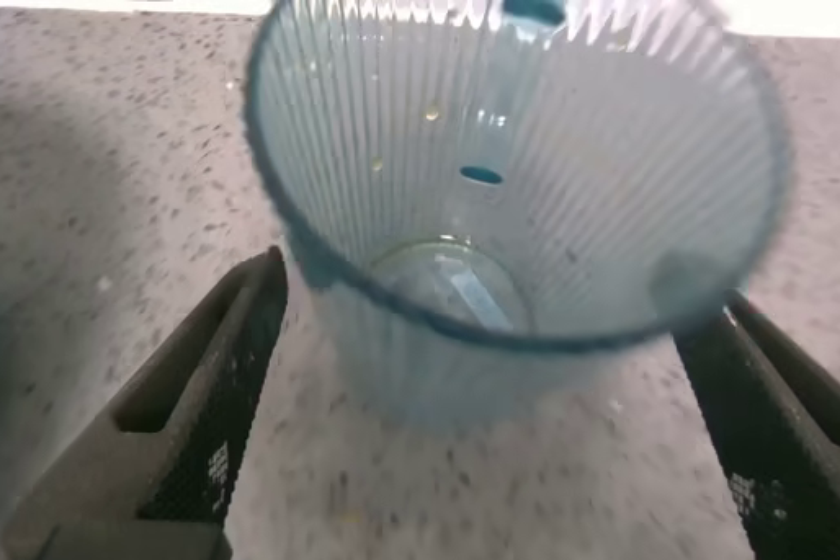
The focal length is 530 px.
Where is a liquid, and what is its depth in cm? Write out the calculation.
Position in the image: (437, 271)
Edges: (390, 251), (530, 312)
Size in pixels = √((530 − 390)² + (312 − 251)²) = 153 px
Real size ≈ 5.1 cm
Depth = focal length × real size ÷ size in pixels = 530 × 5.1 ÷ 153 = 17.7 cm
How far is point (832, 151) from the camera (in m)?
0.23
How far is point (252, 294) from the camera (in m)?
0.10
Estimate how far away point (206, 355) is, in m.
0.09
